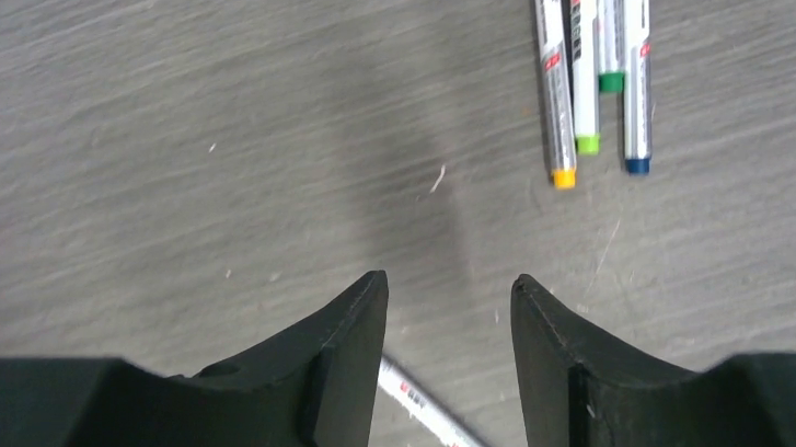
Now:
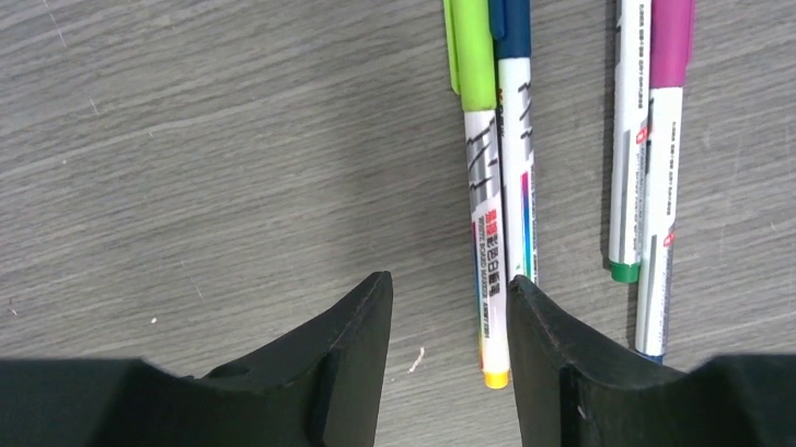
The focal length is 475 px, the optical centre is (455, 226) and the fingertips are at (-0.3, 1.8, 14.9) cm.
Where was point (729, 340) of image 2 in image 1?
[708, 155]
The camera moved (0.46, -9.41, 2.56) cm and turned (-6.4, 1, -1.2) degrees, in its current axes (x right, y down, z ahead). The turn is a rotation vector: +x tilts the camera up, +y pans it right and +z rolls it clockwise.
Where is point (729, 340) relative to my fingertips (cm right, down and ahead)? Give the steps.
Same point in image 1: (708, 155)
Lens distortion: small
Without the rotation = (708, 155) rotated by (6.4, -1, 1.2) degrees = (705, 106)
Shift in y = 106 - 340 = -234 px
Pixels from centre = 106 - 226 = -120 px
Depth = (focal length · move down - pixels from centre · move ahead) / shift = (475 · (-9.41) - (-120) · 2.56) / (-234) = (-4469.75 - (-307.2)) / (-234) = -4162.55 / (-234) = 17.8 cm
Right of the camera = (x - centre x) · depth / focal length = (729 - 455) · 17.8 / 475 = 10.3 cm
Down from the camera = (y - centre y) · depth / focal length = (340 - 226) · 17.8 / 475 = 4.3 cm
From the fingertips = (right, down, depth) - fingertips = (10.3, 4.3, 17.8) - (-0.3, 1.8, 14.9) = (10.6, 2.5, 2.9) cm
Is that point where the fingertips would close? no
